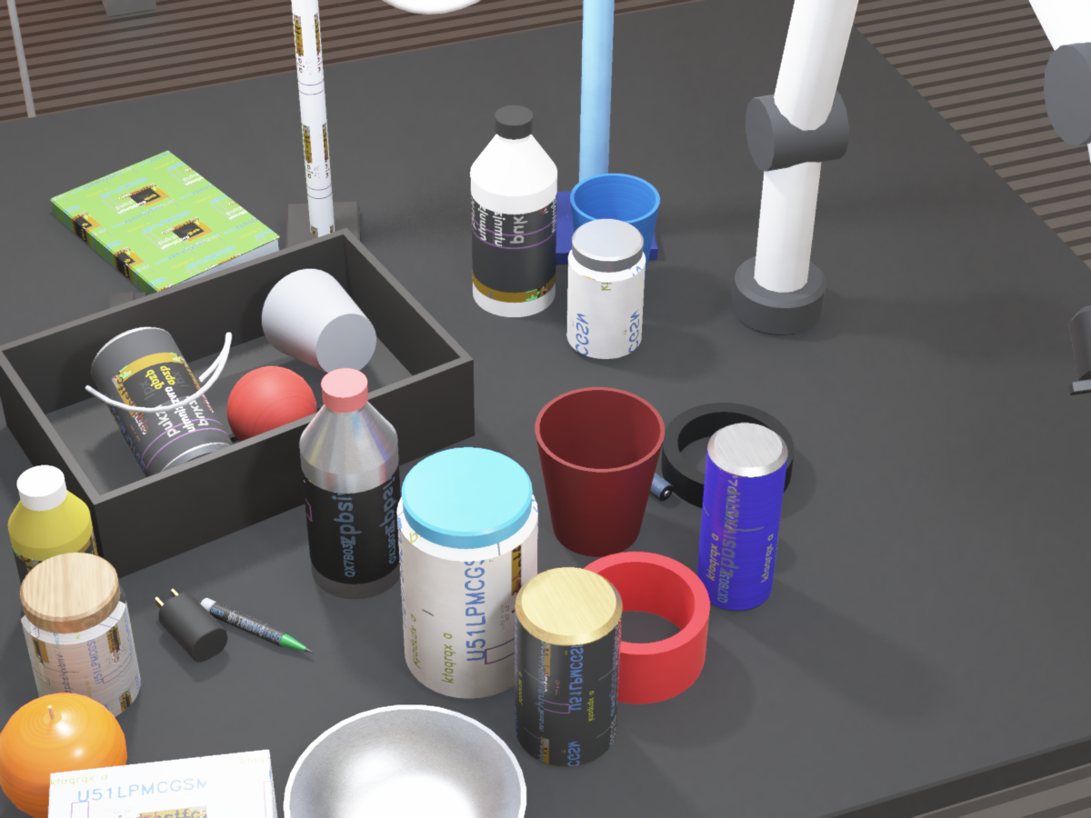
depth separation the plug near (192,626) to the spot at pixel (525,260) ... 0.27 m
camera range to the cup near (598,442) ... 1.43 m
the can near (155,384) z distance from camera ... 1.42 m
the cup near (598,442) ↔ the can near (155,384) distance ... 0.32 m
